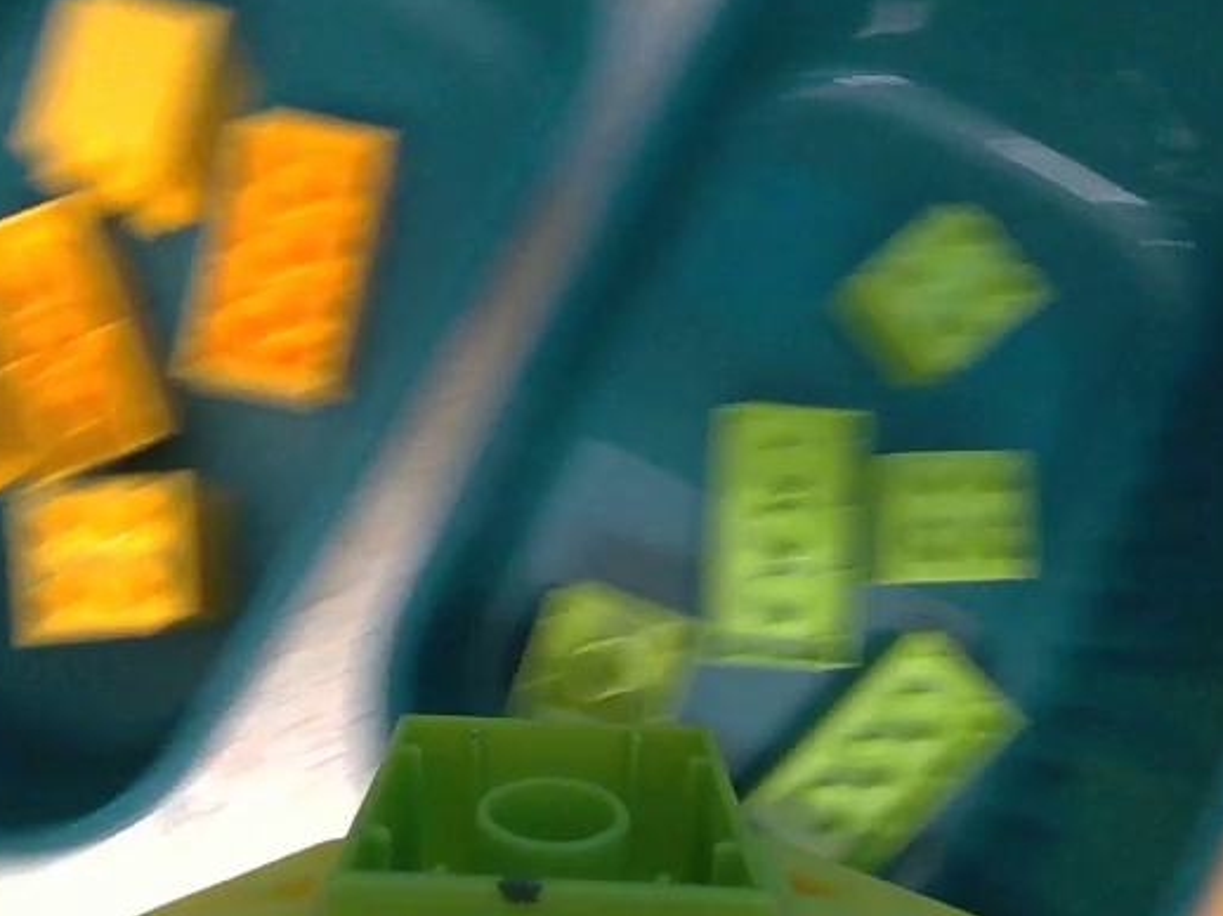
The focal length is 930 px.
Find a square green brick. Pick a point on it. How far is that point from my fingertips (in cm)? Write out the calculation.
Where the fingertips would meet: at (548, 893), depth ≈ 9.3 cm
Square green brick: at (947, 286), depth ≈ 22.7 cm
Forward = object depth - fingertip depth = 22.7 - 9.3 = 13.4 cm
Right of the fingertips ≈ 10.1 cm
Down from the fingertips ≈ -10.0 cm
Total distance = √(forward² + right² + down²) = √(13.4² + 10.1² + (-10.0)²) = 19.5 cm
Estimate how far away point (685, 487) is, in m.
0.240
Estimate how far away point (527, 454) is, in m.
0.229
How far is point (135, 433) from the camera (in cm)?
21.7
